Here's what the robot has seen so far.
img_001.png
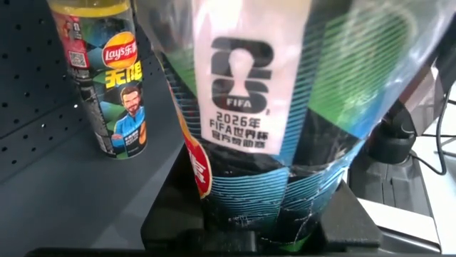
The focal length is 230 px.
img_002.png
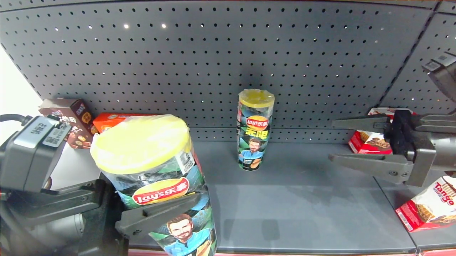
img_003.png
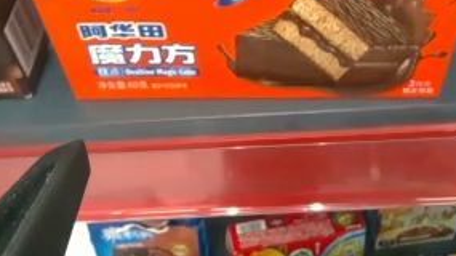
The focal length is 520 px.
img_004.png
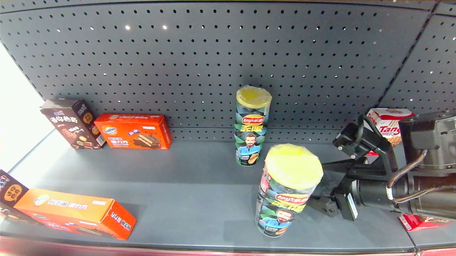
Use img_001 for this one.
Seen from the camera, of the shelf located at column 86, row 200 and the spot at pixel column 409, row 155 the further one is the spot at pixel column 409, row 155.
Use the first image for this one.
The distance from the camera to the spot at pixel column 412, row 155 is 47.6 cm.
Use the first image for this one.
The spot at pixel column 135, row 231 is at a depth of 25.3 cm.
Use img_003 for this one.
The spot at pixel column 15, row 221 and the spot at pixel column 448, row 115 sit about 18.0 cm from each other.
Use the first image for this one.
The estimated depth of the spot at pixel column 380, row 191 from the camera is 42.5 cm.
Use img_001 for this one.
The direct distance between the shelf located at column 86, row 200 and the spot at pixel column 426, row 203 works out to 54.9 cm.
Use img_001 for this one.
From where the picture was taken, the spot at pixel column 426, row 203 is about 41.4 cm away.
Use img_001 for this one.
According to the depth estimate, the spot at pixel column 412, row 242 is 35.9 cm from the camera.
